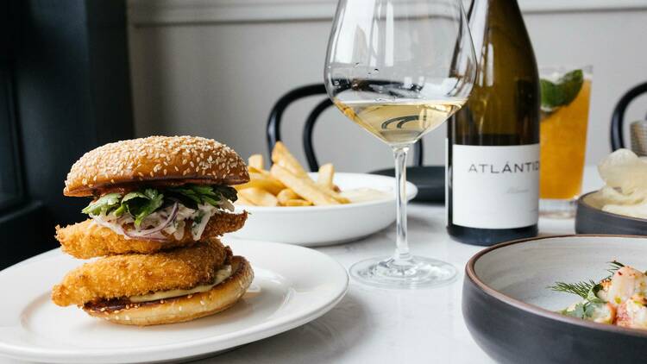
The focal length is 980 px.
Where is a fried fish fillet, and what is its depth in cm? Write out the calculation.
Position in the image: (120, 244)
Edges: (61, 244), (244, 223)
Apparent size = sqrt((244 - 61)**2 + (244 - 223)**2) = 184 px
Physical size ~ 11.3 cm
Depth = focal length * physical size / apparent size = 980 * 11.3 / 184 = 60.2 cm
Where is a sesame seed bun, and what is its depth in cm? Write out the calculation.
Position in the image: (154, 164)
Edges: (70, 171), (241, 159)
Apparent size = sqrt((241 - 70)**2 + (171 - 159)**2) = 171 px
Physical size ~ 10.3 cm
Depth = focal length * physical size / apparent size = 980 * 10.3 / 171 = 59.0 cm
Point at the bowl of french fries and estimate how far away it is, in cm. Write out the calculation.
Position in the image: (313, 202)
Edges: (239, 197), (413, 197)
Apparent size = 413 - 239 = 174 px
Physical size ~ 14.1 cm
Depth = focal length * physical size / apparent size = 980 * 14.1 / 174 = 79.4 cm
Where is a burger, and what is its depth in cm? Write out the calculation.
Position in the image: (155, 231)
Edges: (112, 321), (200, 138)
Apparent size = sqrt((200 - 112)**2 + (321 - 138)**2) = 203 px
Physical size ~ 12.3 cm
Depth = focal length * physical size / apparent size = 980 * 12.3 / 203 = 59.4 cm
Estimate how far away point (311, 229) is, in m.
0.75
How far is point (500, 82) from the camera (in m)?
0.84
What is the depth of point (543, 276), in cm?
56.6
